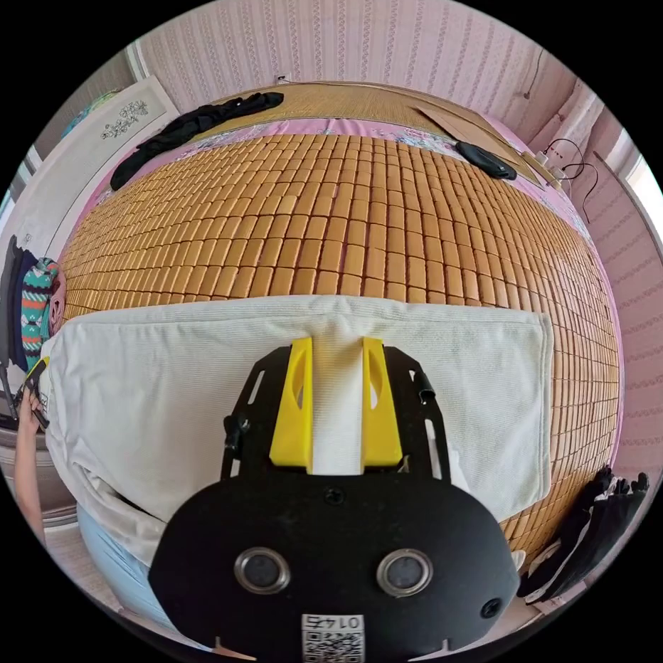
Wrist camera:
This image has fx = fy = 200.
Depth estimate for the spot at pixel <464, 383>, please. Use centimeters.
I'd say 14.3 cm.
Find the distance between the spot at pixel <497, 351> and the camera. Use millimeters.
That's 149 mm.
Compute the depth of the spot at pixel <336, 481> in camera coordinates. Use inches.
Maybe 1.8 in.
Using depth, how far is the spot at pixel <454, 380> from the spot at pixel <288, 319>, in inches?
Somewhere around 5.9 in.
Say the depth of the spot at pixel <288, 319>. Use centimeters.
I'd estimate 16.4 cm.
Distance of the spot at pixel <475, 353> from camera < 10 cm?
no
